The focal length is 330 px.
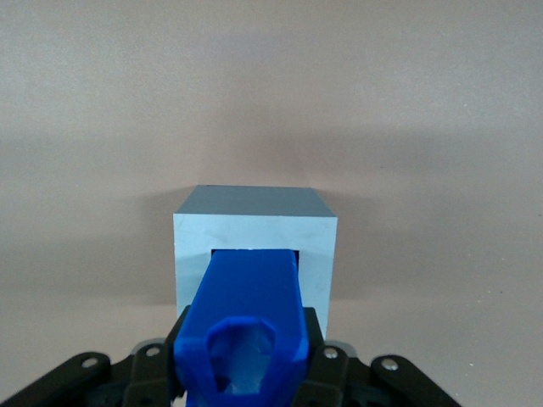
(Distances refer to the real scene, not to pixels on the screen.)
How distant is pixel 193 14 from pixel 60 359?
0.998ft

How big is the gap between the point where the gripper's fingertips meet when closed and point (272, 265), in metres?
0.03

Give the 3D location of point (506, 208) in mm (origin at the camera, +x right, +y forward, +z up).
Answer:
(198, 278, -4)

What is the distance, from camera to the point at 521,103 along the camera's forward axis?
0.25 m

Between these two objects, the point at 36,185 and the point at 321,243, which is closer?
the point at 321,243

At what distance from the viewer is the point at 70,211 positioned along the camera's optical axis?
0.25 m

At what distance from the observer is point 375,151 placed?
0.838 ft

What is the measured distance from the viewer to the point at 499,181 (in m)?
0.27

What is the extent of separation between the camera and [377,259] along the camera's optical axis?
28.2cm

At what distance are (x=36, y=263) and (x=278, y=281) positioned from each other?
224 millimetres

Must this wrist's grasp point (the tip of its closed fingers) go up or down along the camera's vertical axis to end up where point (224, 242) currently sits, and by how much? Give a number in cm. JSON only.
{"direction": "up", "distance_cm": 3.2}

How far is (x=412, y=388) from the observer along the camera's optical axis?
0.287 feet

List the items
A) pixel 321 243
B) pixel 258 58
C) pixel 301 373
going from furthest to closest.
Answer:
1. pixel 258 58
2. pixel 321 243
3. pixel 301 373

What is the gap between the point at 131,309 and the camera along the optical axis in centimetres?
27.7

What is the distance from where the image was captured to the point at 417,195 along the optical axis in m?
0.27

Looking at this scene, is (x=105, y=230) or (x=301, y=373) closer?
(x=301, y=373)

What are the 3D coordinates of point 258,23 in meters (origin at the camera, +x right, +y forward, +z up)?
(-0.012, 0.225, 0.125)

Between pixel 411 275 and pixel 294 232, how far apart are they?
159mm

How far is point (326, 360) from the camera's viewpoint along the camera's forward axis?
0.10m

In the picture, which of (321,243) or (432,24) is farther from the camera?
(432,24)

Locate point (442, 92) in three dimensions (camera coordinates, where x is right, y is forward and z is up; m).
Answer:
(0.127, 0.247, 0.085)

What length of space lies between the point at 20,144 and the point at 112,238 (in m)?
0.09

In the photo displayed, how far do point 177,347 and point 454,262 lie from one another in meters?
0.26

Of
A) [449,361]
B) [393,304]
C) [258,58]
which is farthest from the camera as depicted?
[449,361]

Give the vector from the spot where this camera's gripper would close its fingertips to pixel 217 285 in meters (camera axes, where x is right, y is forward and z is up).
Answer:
(-0.015, -0.013, 0.018)

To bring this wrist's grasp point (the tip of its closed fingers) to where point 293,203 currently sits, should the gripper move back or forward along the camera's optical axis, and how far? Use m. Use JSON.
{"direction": "forward", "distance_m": 0.055}

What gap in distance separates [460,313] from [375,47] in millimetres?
248
